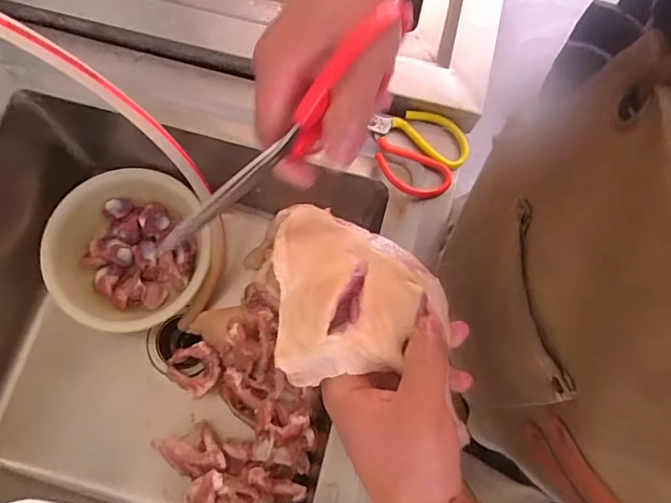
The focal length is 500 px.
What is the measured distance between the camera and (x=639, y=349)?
0.226 m

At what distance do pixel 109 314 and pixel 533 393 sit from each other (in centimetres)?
66.4

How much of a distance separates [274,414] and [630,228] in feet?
1.894

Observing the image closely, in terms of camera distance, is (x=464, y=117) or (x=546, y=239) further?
(x=464, y=117)

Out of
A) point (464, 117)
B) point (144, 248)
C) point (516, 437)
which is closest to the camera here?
point (516, 437)

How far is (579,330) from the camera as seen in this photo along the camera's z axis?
0.260m

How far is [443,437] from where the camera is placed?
26.5cm

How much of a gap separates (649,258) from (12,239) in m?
0.981

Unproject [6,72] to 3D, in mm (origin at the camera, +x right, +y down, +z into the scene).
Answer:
(-429, -233, 629)

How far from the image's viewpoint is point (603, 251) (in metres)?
0.243

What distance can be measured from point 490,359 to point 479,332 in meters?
0.019

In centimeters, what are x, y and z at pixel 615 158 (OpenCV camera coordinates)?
(13.0, -4.3, 23.7)

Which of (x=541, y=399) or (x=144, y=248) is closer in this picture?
(x=541, y=399)

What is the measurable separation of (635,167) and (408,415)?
0.530 ft

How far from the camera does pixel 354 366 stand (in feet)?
0.944

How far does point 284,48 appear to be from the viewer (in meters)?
0.262

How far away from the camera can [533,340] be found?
0.293 meters

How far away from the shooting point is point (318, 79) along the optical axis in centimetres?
26.0

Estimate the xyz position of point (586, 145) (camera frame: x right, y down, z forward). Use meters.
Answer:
(0.128, -0.054, 0.260)

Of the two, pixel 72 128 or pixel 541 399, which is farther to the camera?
pixel 72 128

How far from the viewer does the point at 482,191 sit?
0.372m

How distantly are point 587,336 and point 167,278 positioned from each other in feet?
2.230

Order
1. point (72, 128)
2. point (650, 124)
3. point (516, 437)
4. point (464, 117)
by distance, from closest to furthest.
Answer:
1. point (650, 124)
2. point (516, 437)
3. point (464, 117)
4. point (72, 128)
